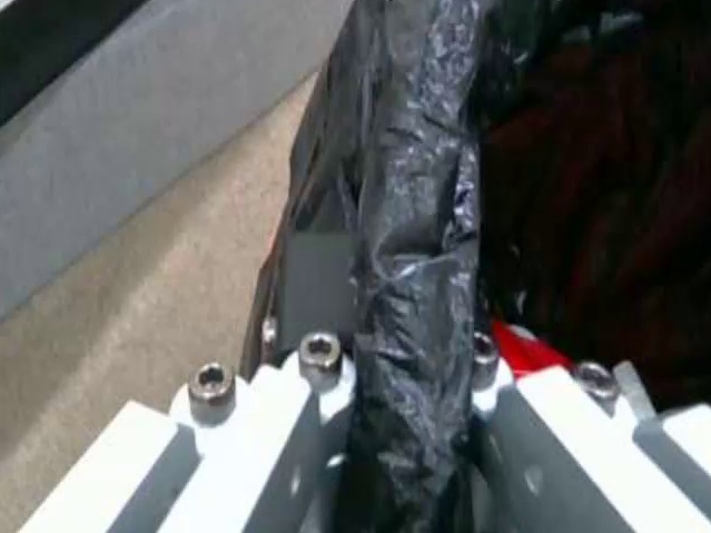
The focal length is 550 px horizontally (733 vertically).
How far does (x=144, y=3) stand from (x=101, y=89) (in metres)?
0.072

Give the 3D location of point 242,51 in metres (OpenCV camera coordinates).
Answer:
(-0.132, -0.186, 0.608)

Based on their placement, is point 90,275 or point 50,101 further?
point 90,275

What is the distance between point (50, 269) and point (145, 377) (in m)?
0.137

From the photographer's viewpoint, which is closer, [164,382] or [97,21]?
[97,21]

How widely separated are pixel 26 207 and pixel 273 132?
0.306 metres

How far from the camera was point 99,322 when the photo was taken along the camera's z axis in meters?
0.535

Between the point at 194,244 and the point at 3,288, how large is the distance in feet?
0.622

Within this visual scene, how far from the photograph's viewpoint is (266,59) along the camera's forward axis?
25.59 inches

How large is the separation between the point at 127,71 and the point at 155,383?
0.225m

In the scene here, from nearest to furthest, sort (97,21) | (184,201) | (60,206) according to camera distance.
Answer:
(97,21), (60,206), (184,201)

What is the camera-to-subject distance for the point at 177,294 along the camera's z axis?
56.2 centimetres

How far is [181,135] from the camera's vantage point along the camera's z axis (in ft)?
1.953

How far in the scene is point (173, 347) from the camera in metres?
0.533

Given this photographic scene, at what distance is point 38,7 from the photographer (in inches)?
14.48

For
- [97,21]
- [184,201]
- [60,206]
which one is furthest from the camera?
[184,201]

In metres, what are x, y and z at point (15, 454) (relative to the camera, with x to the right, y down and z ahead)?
(-0.305, 0.127, 0.467)

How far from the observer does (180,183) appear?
630 mm

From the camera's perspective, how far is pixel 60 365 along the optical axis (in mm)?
509

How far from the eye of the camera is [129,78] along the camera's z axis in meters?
0.498

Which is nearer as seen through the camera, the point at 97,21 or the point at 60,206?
the point at 97,21

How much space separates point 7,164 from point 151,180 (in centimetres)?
17.1

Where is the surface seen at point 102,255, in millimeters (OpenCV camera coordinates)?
(-275, -9, 569)
